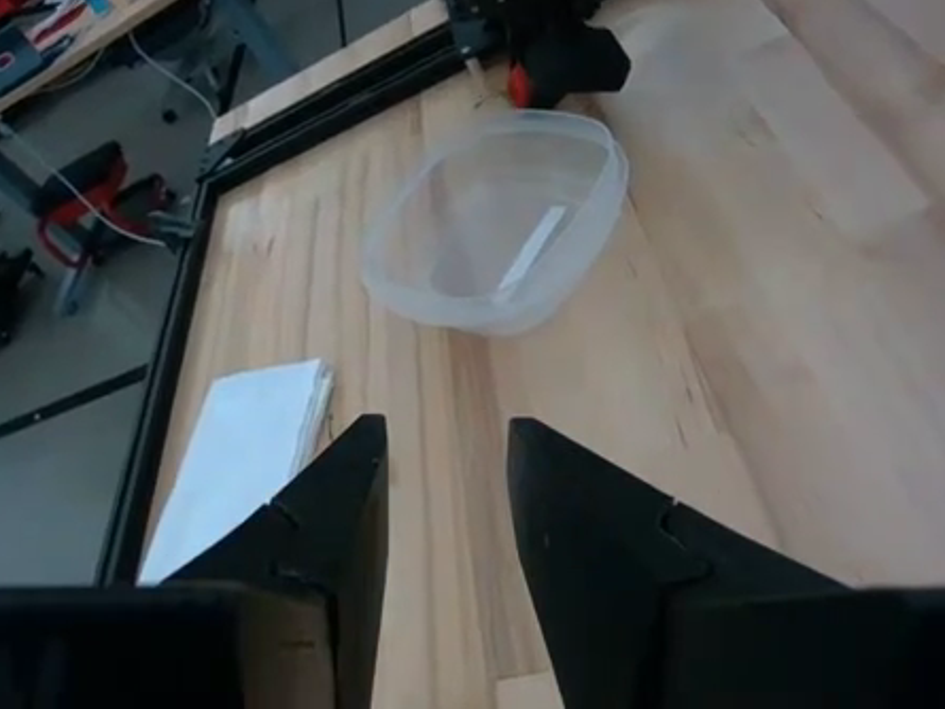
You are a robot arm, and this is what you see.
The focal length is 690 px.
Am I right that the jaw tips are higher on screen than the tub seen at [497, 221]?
nope
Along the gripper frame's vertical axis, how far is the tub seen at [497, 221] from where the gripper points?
down 3.9 cm
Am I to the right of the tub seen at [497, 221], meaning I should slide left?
nope
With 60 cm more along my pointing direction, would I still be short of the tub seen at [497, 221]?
nope
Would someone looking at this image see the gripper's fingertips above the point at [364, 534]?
yep
